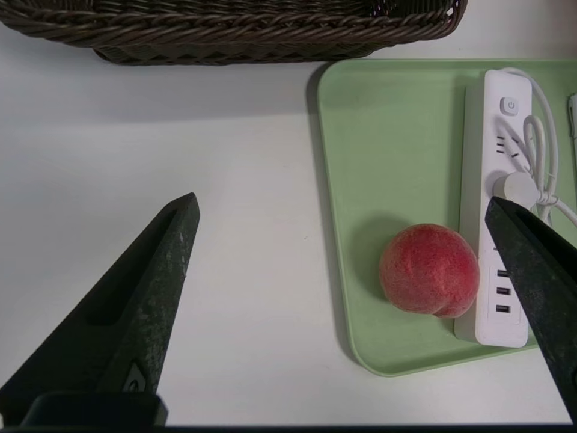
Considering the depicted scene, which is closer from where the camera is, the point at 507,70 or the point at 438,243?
the point at 438,243

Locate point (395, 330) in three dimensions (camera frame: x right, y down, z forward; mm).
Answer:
(89, 94, 315)

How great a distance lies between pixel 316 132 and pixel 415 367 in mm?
213

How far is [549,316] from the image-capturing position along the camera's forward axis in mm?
88

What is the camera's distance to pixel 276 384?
297 millimetres

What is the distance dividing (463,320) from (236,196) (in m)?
0.21

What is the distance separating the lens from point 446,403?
313mm

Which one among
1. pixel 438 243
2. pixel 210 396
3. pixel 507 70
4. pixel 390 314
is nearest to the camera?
pixel 438 243

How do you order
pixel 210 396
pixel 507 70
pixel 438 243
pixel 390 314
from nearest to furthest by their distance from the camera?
pixel 438 243
pixel 210 396
pixel 390 314
pixel 507 70

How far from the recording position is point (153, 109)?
318 mm

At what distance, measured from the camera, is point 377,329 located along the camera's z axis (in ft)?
1.03

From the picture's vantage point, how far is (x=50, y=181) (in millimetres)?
299

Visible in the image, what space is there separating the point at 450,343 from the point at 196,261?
0.728 feet

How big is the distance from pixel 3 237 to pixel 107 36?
0.555 feet

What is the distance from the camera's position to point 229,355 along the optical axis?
0.972 feet

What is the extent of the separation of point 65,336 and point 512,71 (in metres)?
0.41

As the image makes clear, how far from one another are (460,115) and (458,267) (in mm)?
171

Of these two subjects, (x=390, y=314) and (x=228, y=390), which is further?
(x=390, y=314)

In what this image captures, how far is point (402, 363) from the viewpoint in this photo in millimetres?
311

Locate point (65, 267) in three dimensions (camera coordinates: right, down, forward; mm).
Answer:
(-162, 37, 291)

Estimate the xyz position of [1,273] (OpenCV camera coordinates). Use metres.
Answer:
(-0.203, 0.040, 0.285)

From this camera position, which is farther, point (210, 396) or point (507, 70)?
point (507, 70)

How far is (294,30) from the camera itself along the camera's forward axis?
23.6cm
